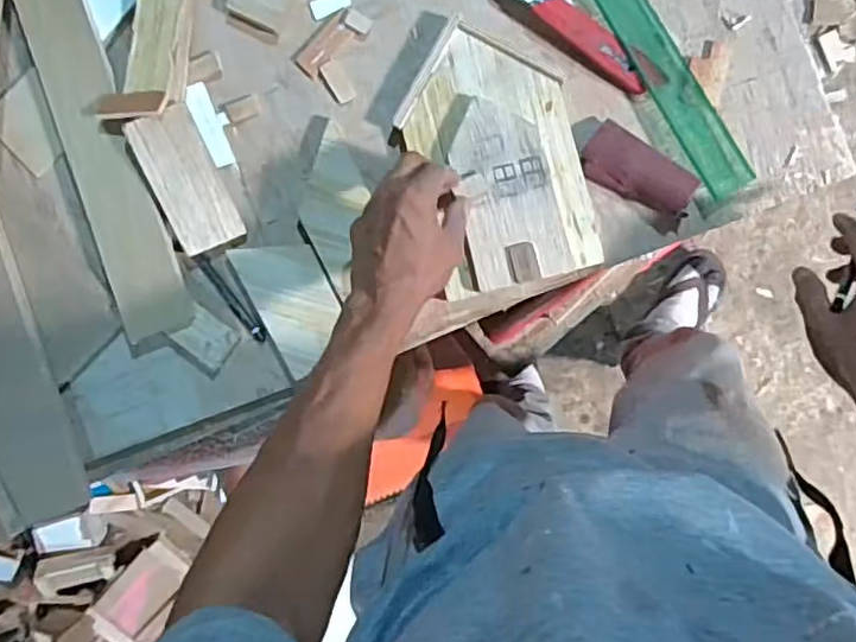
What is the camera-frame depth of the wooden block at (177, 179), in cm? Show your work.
Opposite edges: (152, 117), (219, 248)
True span across the line of sight ≈ 13.1 cm
Span in pixels = √((219 − 152)² + (248 − 117)²) = 147 px
Focal length ≈ 690 px
Depth = focal length × true span ÷ span in pixels = 690 × 13.1 ÷ 147 = 61.5 cm
